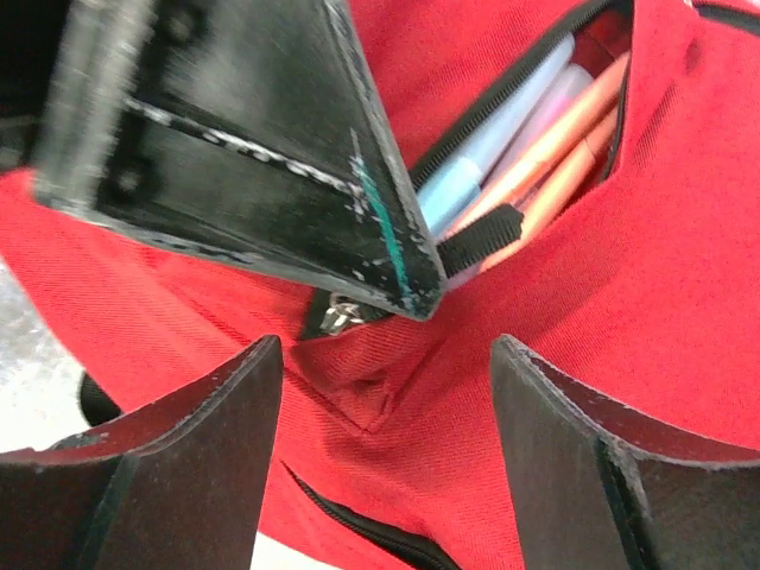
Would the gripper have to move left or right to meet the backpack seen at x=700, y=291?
right
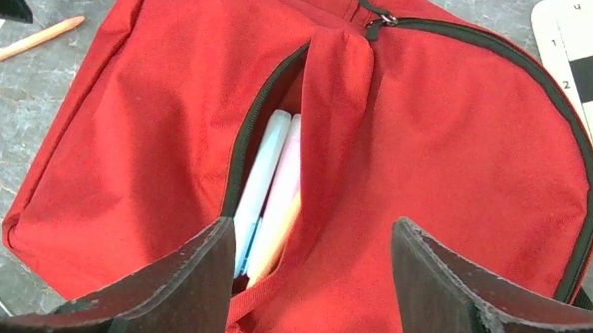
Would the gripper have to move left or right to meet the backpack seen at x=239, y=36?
left
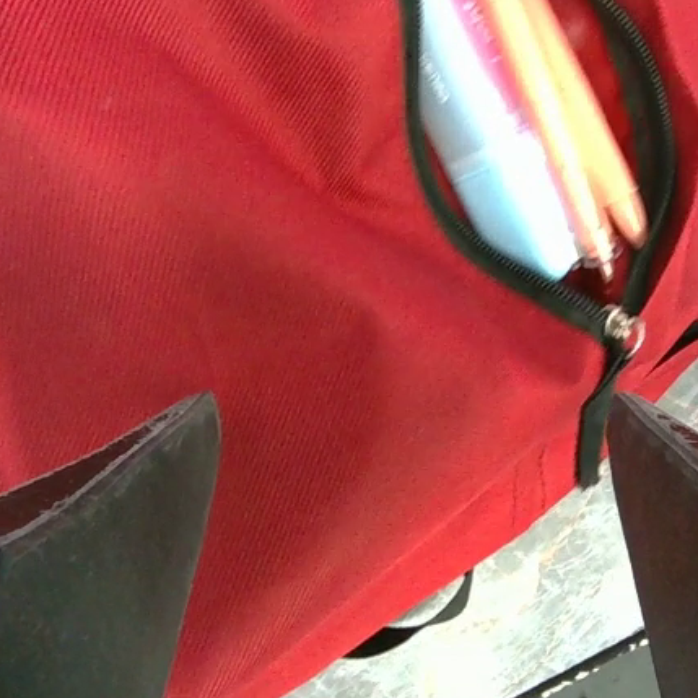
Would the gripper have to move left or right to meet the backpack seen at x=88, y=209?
left
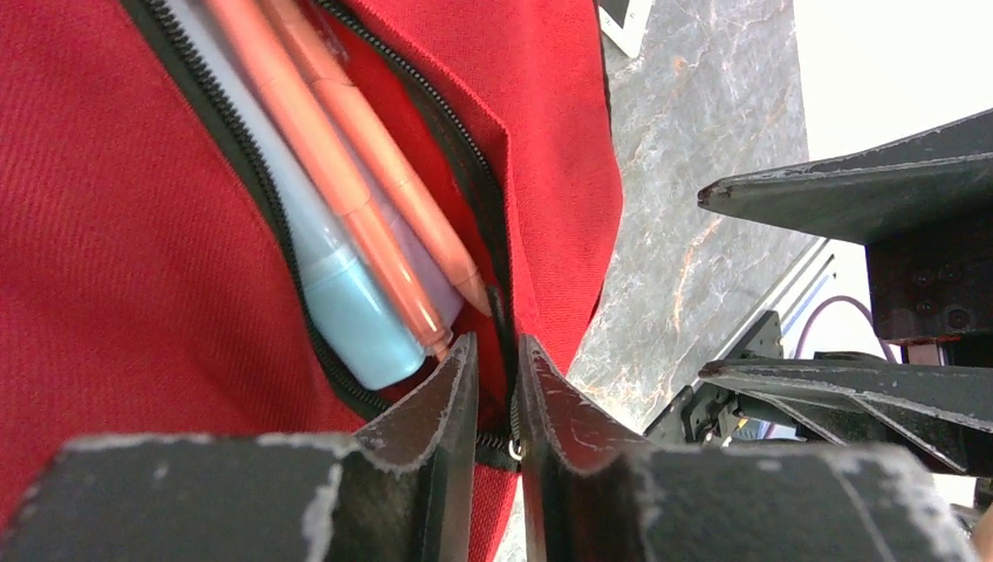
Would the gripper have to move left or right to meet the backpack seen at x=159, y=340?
left
